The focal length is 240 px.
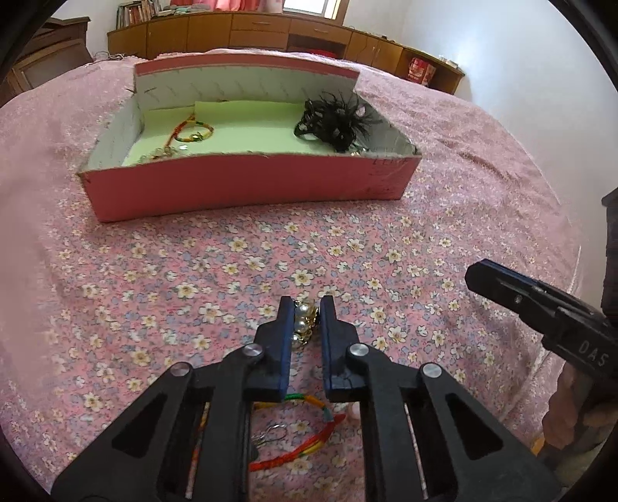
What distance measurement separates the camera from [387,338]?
0.403 ft

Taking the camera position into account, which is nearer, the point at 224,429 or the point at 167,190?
the point at 224,429

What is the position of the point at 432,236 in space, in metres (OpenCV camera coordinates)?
(0.113, -0.009, 0.190)

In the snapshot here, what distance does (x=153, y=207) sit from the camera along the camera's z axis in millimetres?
135

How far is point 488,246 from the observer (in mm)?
196

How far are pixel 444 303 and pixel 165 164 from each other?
0.200 meters

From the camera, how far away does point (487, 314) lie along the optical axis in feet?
0.470

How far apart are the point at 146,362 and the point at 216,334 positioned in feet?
0.143

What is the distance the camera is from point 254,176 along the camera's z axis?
142 millimetres

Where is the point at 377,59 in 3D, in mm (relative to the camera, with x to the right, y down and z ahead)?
(698, -1822, 1701)

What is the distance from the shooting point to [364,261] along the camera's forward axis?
0.156 metres

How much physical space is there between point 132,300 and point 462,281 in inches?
9.15

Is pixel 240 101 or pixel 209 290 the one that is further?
pixel 240 101

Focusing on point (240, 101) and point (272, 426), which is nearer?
point (272, 426)

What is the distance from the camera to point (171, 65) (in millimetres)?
164

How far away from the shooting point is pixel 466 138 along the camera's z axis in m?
0.408

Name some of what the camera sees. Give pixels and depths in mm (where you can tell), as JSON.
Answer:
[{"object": "pink box", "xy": [247, 185], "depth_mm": 147}, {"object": "black feather hairpiece", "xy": [336, 119], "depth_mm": 226}, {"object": "braided bracelet", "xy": [192, 131]}]

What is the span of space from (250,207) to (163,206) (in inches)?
2.44
